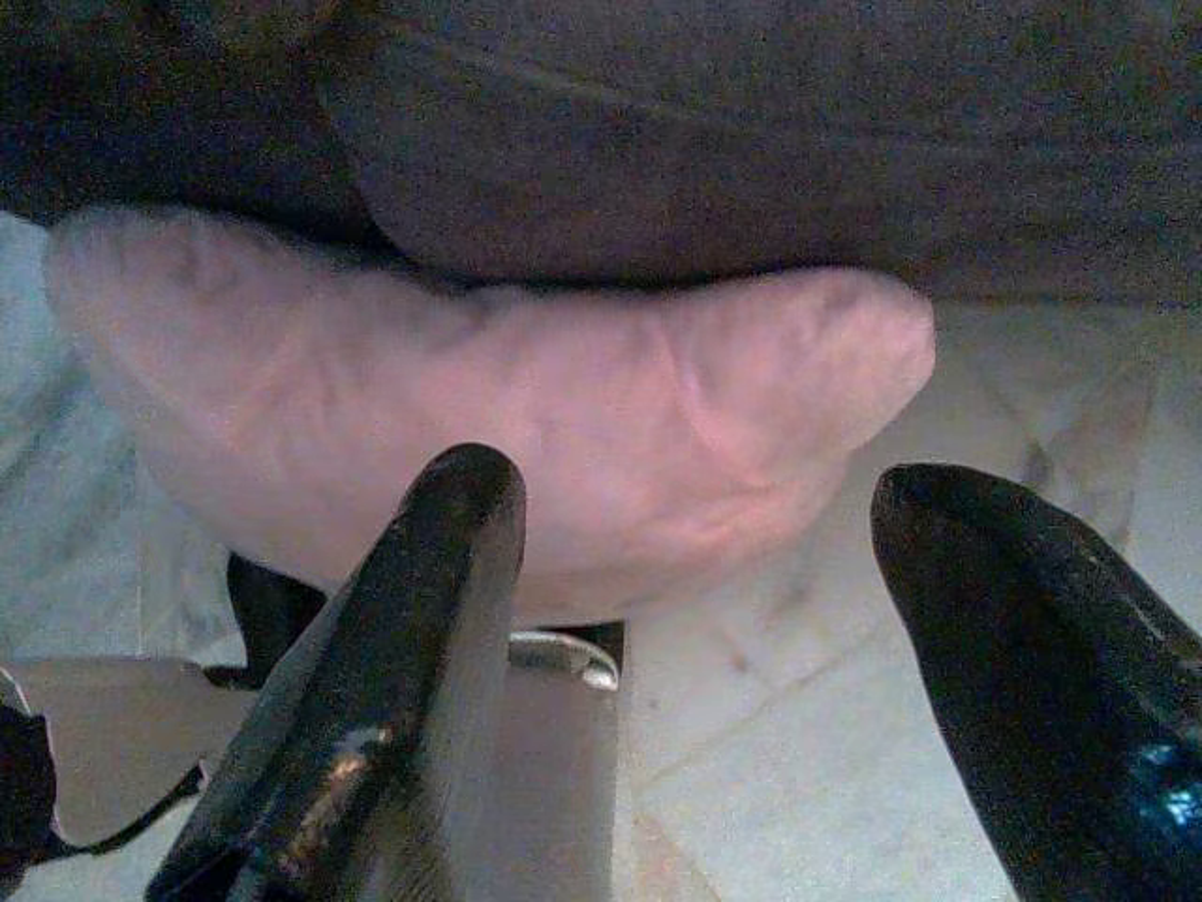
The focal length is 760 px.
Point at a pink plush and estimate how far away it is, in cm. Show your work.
Location: (682, 427)
Endpoints: (105, 393), (845, 460)
Apparent size = √((845 − 105)² + (460 − 393)²) = 743 px
Physical size ≈ 35.3 cm
Depth = focal length × physical size ÷ apparent size = 760 × 35.3 ÷ 743 = 36.1 cm
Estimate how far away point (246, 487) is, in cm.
37.1
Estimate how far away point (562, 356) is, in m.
0.32
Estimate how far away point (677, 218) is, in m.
0.28
